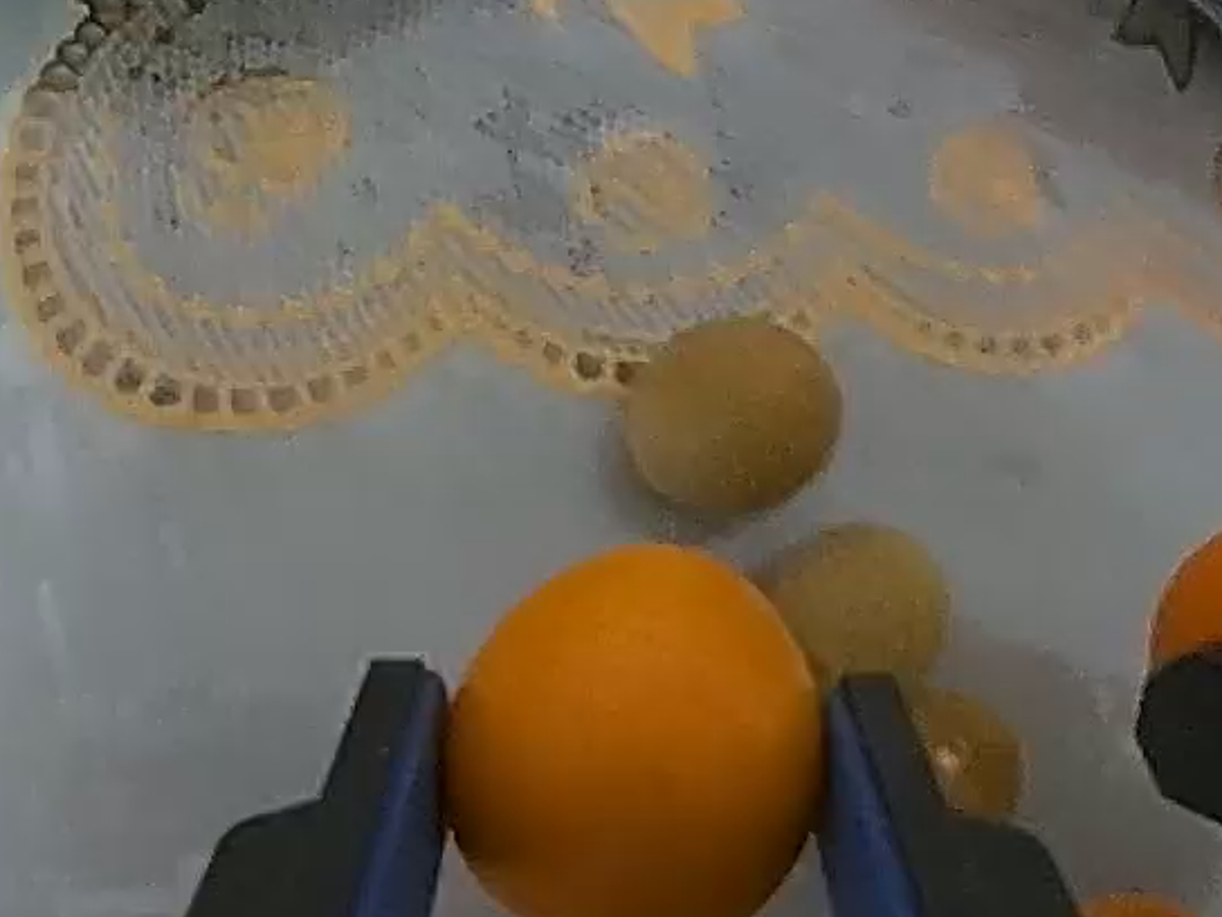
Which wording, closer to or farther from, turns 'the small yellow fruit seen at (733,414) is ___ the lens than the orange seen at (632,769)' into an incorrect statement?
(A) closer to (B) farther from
(A) closer to
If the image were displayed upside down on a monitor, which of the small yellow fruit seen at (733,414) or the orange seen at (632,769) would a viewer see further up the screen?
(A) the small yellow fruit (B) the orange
(B) the orange
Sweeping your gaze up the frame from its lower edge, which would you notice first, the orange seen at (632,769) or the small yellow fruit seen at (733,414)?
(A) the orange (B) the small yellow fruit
(A) the orange
